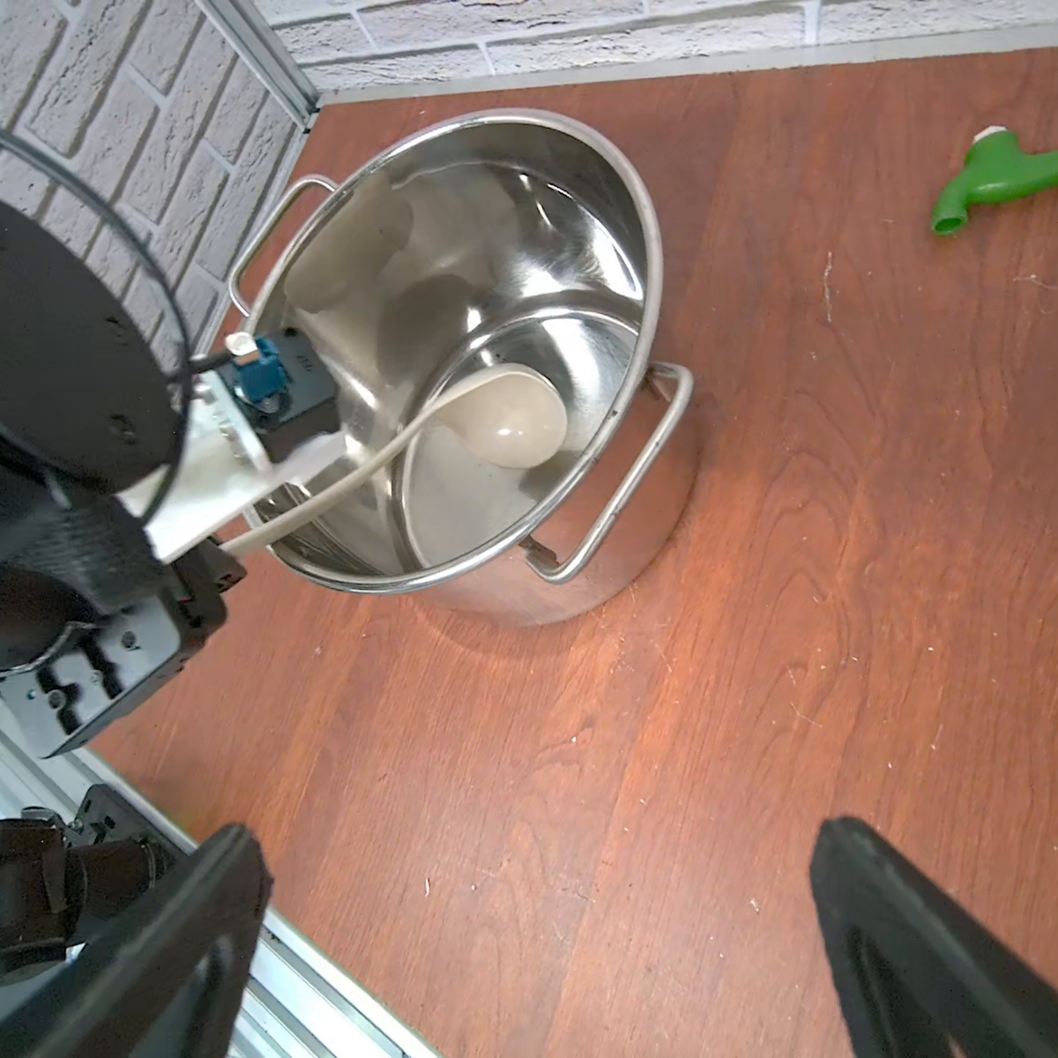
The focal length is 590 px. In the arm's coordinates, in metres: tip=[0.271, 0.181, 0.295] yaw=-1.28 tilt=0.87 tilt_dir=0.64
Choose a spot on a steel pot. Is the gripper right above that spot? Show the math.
Steel pot: pixel (480, 251)
Going straight down, the gripper lands at: (727, 776)
Gap right in the image ≈ -0.145 m
Gap up in the image ≈ 0.346 m
Image right, in the arm's axes = (cos(yaw), sin(yaw)) = (cos(-1.28), sin(-1.28)) = (0.287, -0.958)
Image up, in the arm's axes = (-sin(yaw), cos(yaw)) = (0.958, 0.287)
Move = gap right × image right + gap up × image up = -0.145 × (0.287, -0.958) + 0.346 × (0.958, 0.287) = (0.290, 0.238) m
Goal = tip + move = (0.271, 0.181) + (0.290, 0.238) = (0.561, 0.419) m
Length of the move = √(0.290² + 0.238²) = 0.375 m
Lined up (within 0.02 m)? 0.375 ≥ 0.02, so no
